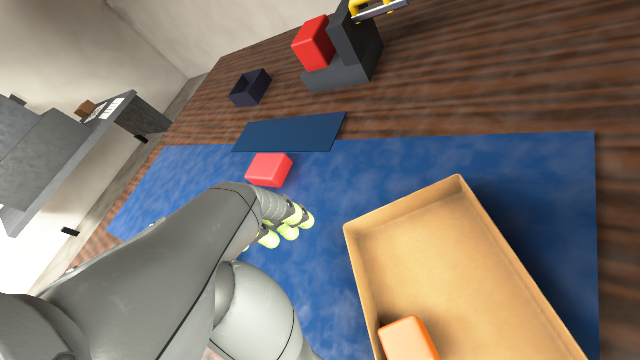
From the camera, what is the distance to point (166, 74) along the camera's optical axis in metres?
4.629

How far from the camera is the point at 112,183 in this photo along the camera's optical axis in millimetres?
4027

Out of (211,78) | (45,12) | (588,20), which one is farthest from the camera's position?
(45,12)

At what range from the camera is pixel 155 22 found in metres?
3.926

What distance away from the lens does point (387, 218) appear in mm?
510

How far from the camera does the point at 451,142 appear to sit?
21.55 inches

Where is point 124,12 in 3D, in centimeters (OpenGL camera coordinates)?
(-288.3, 247.1, -398.6)

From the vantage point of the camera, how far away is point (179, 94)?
4706 mm

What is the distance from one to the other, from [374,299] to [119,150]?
4936 mm

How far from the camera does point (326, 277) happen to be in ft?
1.745

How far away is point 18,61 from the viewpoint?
3.309m

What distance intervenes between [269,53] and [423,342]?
1364 millimetres

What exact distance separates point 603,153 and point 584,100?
0.374ft

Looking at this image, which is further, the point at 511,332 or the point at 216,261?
the point at 511,332

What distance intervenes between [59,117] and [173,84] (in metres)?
2.494

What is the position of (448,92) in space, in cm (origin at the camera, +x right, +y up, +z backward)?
(30.0, 20.4, -63.1)

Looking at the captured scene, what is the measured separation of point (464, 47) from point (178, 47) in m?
4.732

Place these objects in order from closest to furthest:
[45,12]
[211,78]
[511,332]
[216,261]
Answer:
[216,261] → [511,332] → [211,78] → [45,12]

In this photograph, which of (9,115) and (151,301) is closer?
(151,301)

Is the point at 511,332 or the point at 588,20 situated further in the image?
the point at 588,20

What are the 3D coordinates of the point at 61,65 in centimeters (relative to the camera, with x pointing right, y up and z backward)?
(-345.2, 152.9, -360.8)

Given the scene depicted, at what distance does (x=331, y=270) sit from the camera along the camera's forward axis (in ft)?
1.753

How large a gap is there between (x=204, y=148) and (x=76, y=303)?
1167 mm
